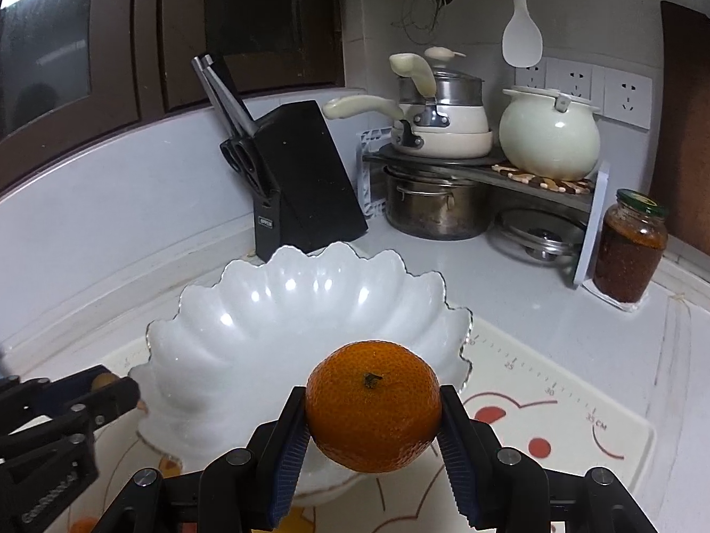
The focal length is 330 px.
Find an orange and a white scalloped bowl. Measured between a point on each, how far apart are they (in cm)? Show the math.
Orange: pixel (372, 398), depth ≈ 9.1 cm
White scalloped bowl: pixel (247, 339), depth ≈ 33.2 cm
Gap in the image plane ≈ 13.3 cm
Depth gap = 33.2 - 9.1 = 24.1 cm
Straight-line distance = √(gap in the image plane² + depth gap²) = √(13.3² + 24.1²) = 27.5 cm
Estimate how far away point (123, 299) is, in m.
0.390
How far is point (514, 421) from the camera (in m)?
0.248
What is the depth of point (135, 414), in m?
0.258
